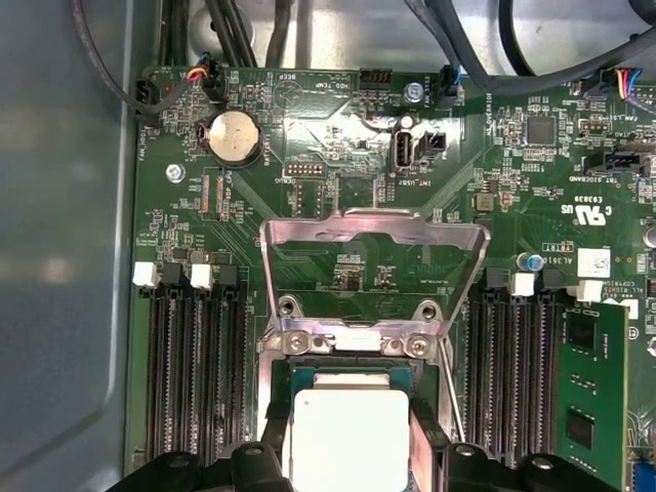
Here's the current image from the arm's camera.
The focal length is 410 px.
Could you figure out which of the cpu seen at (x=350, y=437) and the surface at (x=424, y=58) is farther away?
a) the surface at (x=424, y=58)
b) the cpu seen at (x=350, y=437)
a)
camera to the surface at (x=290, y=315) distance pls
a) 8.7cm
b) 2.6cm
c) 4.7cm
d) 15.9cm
d)
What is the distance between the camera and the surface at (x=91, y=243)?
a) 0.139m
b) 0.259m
a)
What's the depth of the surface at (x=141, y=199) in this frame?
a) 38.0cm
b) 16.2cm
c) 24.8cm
b)
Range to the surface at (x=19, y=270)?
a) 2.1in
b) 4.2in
b)
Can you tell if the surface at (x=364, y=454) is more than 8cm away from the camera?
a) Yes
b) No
a)
